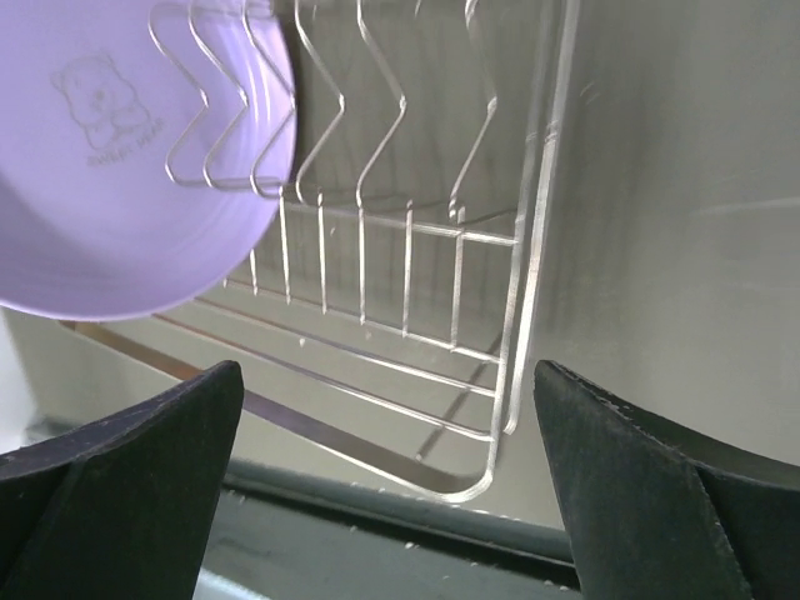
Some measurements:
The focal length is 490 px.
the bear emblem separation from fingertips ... 188 mm
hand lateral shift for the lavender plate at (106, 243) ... left: 139 mm
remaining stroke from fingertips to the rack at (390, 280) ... 126 mm
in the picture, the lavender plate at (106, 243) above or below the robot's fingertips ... above
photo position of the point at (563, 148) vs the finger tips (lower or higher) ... higher
